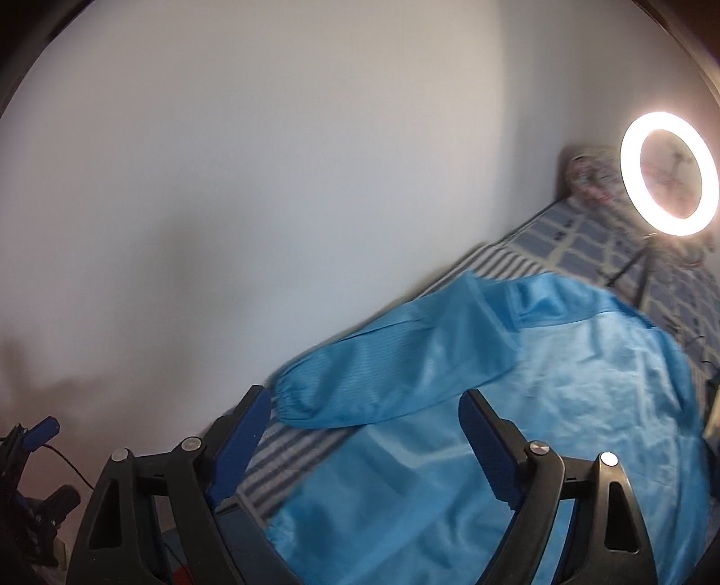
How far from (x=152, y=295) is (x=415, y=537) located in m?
0.416

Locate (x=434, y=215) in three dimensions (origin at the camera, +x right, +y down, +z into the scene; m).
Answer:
(0.155, -0.188, 0.527)

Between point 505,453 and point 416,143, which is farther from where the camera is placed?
point 416,143

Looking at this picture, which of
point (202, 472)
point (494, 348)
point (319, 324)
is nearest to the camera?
point (202, 472)

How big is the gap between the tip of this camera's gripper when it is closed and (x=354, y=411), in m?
0.213

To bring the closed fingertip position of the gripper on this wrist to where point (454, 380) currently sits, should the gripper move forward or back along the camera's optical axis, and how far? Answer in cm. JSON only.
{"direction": "forward", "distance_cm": 20.8}

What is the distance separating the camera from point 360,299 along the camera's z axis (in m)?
0.518

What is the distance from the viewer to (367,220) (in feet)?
1.473

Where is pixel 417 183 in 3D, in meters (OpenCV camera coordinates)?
(0.111, -0.228, 0.465)

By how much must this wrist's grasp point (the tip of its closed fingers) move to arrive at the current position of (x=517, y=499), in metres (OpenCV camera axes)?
(0.046, 0.019, -0.072)

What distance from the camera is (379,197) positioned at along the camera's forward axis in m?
0.439

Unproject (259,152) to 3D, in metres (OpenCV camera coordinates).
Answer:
(-0.124, -0.198, 0.299)

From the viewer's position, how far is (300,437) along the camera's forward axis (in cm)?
32.2

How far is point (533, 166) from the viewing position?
2.183 feet

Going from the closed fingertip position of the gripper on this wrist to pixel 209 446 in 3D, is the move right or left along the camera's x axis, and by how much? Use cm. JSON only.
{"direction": "left", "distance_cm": 4.7}

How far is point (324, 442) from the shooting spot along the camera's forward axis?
0.311m

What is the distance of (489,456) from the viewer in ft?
0.262

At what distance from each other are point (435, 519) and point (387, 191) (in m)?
0.464

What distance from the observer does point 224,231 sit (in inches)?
12.92

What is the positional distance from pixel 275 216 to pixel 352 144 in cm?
15.7

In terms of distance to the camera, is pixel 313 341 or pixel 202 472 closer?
pixel 202 472

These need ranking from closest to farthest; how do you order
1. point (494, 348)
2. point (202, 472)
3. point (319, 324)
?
point (202, 472) < point (494, 348) < point (319, 324)

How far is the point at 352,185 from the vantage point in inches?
15.73

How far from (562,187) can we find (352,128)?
3.465 feet

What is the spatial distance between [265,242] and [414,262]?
0.306 meters

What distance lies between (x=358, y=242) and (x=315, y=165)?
0.154m

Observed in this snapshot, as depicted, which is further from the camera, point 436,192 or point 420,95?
point 436,192
